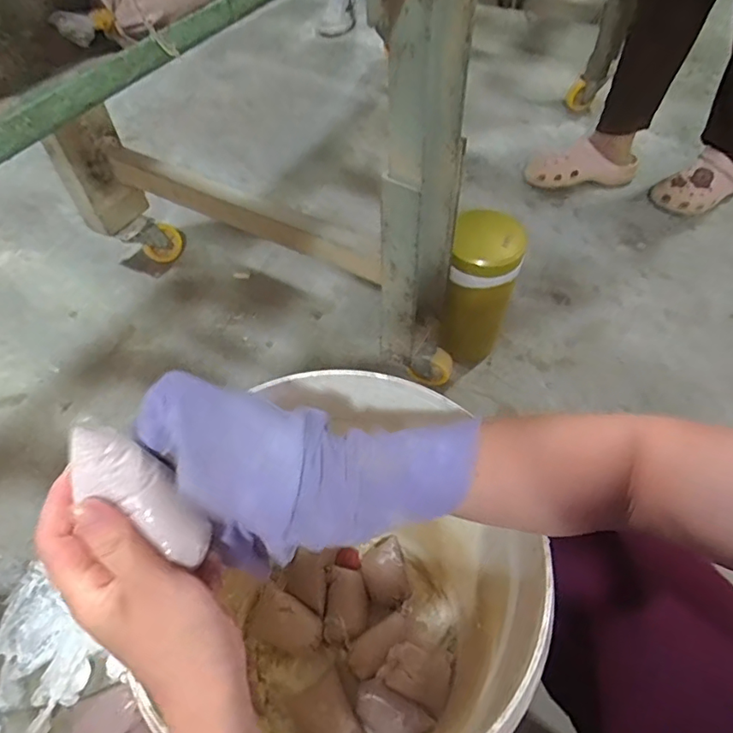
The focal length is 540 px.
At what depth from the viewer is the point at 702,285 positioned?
3.343ft

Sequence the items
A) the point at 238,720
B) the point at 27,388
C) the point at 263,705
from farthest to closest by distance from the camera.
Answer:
1. the point at 27,388
2. the point at 263,705
3. the point at 238,720

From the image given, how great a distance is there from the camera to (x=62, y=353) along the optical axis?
945 millimetres

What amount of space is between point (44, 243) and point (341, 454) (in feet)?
3.482

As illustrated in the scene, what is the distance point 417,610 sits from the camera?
2.237 ft

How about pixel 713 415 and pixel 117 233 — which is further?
pixel 117 233

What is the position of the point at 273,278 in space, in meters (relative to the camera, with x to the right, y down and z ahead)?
(-0.184, -0.172, 1.060)

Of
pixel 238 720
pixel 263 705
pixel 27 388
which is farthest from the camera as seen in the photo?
pixel 27 388

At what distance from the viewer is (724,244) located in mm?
1108

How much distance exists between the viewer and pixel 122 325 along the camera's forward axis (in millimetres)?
973

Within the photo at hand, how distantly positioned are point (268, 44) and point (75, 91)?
1.768 meters

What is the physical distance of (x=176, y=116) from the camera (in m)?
1.321

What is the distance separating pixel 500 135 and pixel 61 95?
128.1cm

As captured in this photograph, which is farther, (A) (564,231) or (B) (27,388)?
(A) (564,231)

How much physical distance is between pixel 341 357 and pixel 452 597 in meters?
0.416

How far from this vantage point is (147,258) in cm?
107.1

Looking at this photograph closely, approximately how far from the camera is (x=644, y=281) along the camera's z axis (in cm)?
104.6

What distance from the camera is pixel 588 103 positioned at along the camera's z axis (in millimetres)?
1367

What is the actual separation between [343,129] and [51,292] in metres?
0.783

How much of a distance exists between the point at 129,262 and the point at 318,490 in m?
0.932

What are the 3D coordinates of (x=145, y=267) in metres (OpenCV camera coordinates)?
(-0.437, -0.195, 1.065)

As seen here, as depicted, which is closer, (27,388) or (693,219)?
(27,388)

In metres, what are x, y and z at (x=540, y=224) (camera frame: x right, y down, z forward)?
(0.374, -0.304, 1.165)
